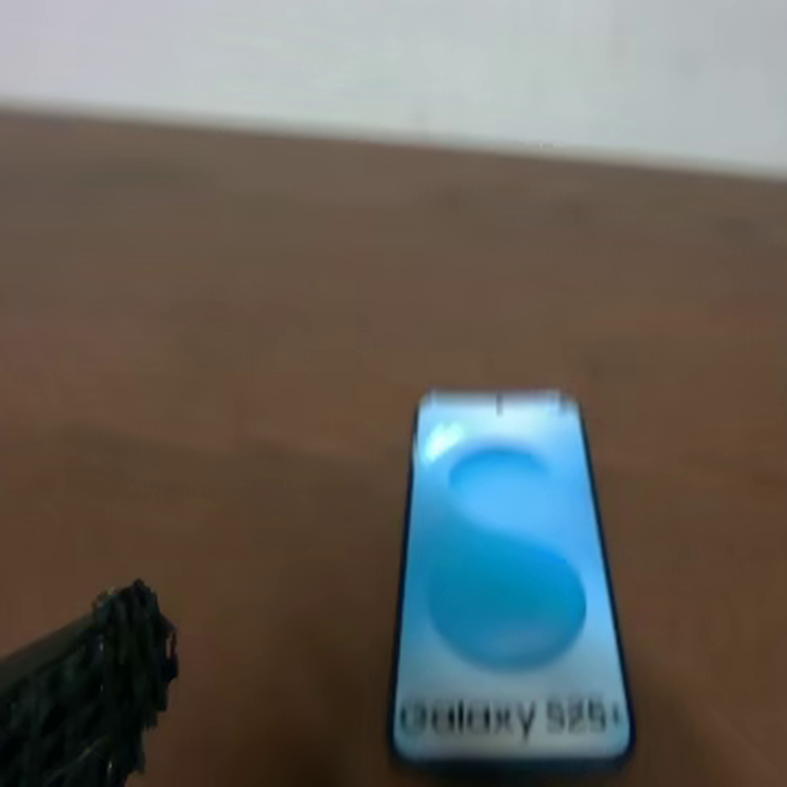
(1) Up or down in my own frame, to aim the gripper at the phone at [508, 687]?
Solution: down
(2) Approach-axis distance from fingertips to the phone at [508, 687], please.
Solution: approximately 8.7 cm
